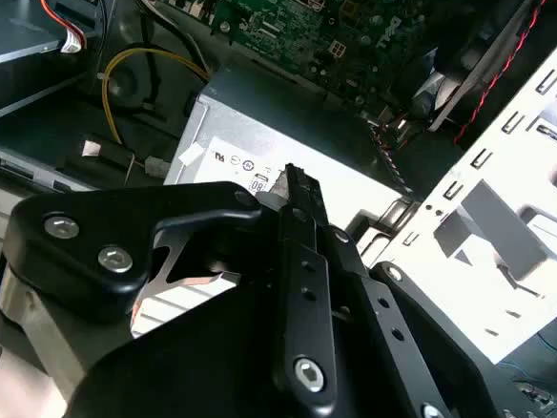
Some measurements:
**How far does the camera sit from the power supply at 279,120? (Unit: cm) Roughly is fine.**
Roughly 23 cm.

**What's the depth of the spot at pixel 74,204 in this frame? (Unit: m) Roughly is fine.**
Roughly 0.08 m.

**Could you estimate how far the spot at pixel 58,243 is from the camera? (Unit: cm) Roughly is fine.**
Roughly 7 cm.

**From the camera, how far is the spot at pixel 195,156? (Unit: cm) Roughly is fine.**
Roughly 22 cm.

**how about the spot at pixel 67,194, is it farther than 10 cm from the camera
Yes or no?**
No.

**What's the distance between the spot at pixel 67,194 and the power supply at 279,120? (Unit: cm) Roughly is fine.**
Roughly 16 cm.

